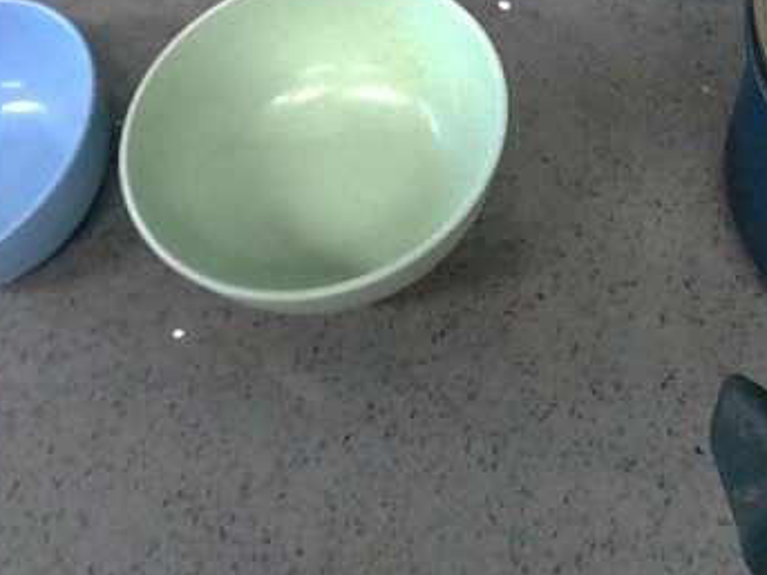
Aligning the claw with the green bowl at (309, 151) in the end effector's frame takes 13 millimeters to the right and 91 millimeters down.
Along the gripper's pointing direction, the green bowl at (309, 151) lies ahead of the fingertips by 237 millimeters.
